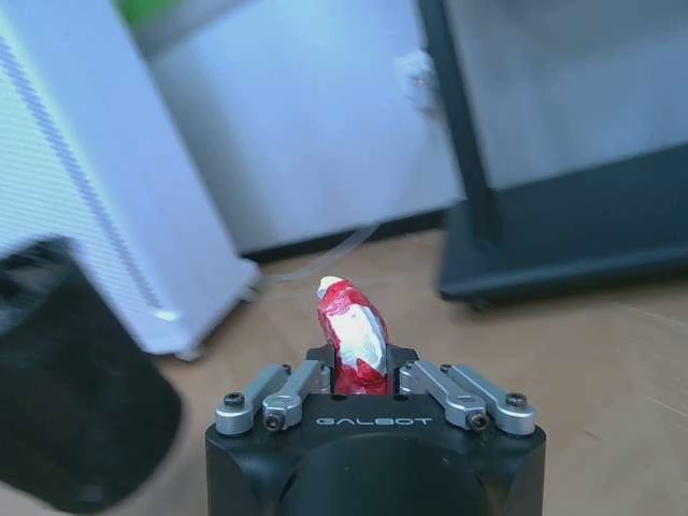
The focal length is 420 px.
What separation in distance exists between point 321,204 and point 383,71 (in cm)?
39.4

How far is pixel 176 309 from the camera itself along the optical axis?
87.7cm

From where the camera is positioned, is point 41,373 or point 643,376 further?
point 643,376

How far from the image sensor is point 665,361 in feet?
1.654

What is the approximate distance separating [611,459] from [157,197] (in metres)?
0.869

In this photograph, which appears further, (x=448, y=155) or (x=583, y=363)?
(x=448, y=155)

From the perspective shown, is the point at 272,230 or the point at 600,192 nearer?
the point at 600,192

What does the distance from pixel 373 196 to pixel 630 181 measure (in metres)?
0.582

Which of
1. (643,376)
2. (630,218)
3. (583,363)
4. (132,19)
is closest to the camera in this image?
(643,376)

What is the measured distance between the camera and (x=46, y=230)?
2.751 ft

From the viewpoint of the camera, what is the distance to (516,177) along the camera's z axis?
997mm

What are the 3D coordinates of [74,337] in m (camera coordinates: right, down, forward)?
(-0.265, 0.076, 0.420)

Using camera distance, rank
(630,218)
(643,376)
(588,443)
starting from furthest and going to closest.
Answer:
(630,218) > (643,376) > (588,443)

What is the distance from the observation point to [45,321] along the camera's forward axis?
1.300ft

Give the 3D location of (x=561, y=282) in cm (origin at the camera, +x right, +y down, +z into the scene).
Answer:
(32.6, 3.0, 60.9)

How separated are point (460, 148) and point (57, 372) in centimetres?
64.6

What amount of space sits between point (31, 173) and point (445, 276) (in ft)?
2.574

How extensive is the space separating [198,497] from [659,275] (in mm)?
755

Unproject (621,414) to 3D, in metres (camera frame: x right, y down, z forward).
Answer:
(0.317, 0.171, 0.465)

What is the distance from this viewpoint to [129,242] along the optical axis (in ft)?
2.658

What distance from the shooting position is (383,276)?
3.275 feet

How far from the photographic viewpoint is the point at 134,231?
815mm

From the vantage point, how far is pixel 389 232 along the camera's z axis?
1.168 m
